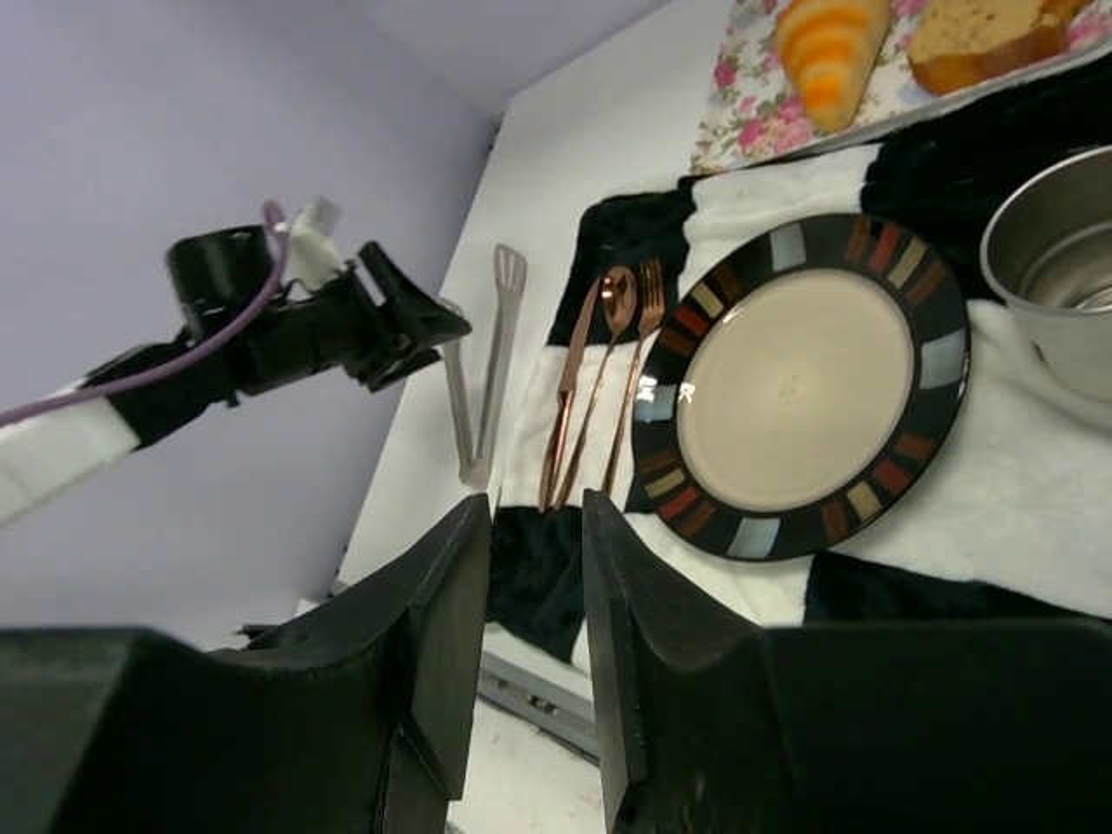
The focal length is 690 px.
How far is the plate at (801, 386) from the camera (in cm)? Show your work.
Real size ≈ 21.6 cm
Opposite edges: (665, 523), (936, 253)
Size in the image = √((936 - 665)² + (523 - 253)²) = 383 px
Depth = focal length · real size / size in the image = 690 · 21.6 / 383 = 38.9 cm
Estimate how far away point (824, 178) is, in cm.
44.6
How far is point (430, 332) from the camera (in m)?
0.589
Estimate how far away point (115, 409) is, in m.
0.442
